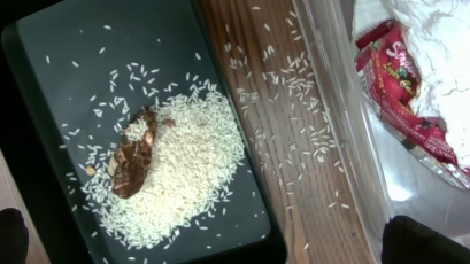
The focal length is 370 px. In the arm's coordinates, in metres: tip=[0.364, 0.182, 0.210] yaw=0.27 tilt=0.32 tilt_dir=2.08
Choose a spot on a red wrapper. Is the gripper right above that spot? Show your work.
Red wrapper: pixel (385, 67)
Where the gripper would land: (226, 103)
Gap right in the picture: about 0.114 m
Gap up in the picture: about 0.033 m
Picture right, in the arm's axes = (cos(yaw), sin(yaw)) = (cos(0.27), sin(0.27)) = (0.964, 0.267)
Picture up, in the arm's axes = (-sin(yaw), cos(yaw)) = (-0.267, 0.964)
Move = gap right * picture right + gap up * picture up = 0.114 * (0.964, 0.267) + 0.033 * (-0.267, 0.964) = (0.101, 0.062) m
Target = tip + move = (0.364, 0.182) + (0.101, 0.062) = (0.465, 0.244) m
Length of the move = sqrt(0.101^2 + 0.062^2) = 0.119 m
Lined up (within 0.02 m)? 0.119 >= 0.02, so no
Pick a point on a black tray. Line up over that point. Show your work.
Black tray: pixel (43, 22)
Where the gripper would land: (226, 103)
Gap right in the picture: about -0.154 m
Gap up in the picture: about 0.065 m
Picture right, in the arm's axes = (cos(yaw), sin(yaw)) = (cos(0.27), sin(0.27)) = (0.964, 0.267)
Picture up, in the arm's axes = (-sin(yaw), cos(yaw)) = (-0.267, 0.964)
Move = gap right * picture right + gap up * picture up = -0.154 * (0.964, 0.267) + 0.065 * (-0.267, 0.964) = (-0.166, 0.022) m
Target = tip + move = (0.364, 0.182) + (-0.166, 0.022) = (0.198, 0.204) m
Length of the move = sqrt((-0.166)^2 + 0.022^2) = 0.167 m
Lined up to begin with (within 0.02 m)? 0.167 >= 0.02, so no
